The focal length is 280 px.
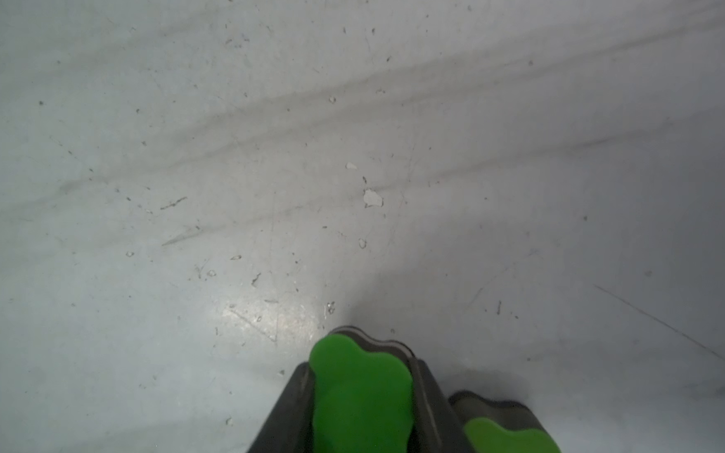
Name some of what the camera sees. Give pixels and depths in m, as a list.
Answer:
- counter (275, 163): 0.120 m
- green eraser (357, 378): 0.084 m

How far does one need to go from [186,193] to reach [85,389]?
0.101 meters

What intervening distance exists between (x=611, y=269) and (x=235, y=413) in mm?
171

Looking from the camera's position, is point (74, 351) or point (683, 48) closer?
point (683, 48)

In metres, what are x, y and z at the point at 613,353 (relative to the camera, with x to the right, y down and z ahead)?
(0.102, 0.048, 0.115)

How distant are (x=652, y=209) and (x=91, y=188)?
0.241m

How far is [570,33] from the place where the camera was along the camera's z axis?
0.109m

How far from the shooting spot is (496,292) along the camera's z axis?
0.116m

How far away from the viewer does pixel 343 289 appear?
121mm

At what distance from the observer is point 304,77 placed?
11.7 centimetres

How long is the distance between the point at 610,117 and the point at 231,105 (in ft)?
0.514

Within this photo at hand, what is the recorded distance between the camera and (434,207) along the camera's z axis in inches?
4.58

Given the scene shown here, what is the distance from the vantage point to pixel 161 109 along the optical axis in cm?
12.2

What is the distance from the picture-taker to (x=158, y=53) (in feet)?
0.396

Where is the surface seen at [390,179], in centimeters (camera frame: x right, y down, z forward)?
(1.2, -1.9, 11.7)

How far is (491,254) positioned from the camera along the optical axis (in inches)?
4.56
